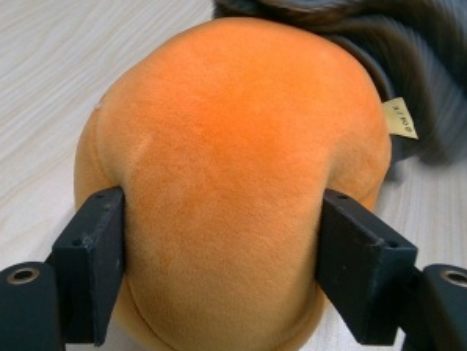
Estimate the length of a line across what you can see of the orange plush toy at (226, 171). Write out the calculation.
Actual span ≈ 10.6 cm
Edge pixels: (144, 346), (294, 29)
Apparent span = √((294 − 144)² + (346 − 29)²) = 351 px
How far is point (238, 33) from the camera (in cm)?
10.0
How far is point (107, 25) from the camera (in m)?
0.325
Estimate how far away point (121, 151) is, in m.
0.091
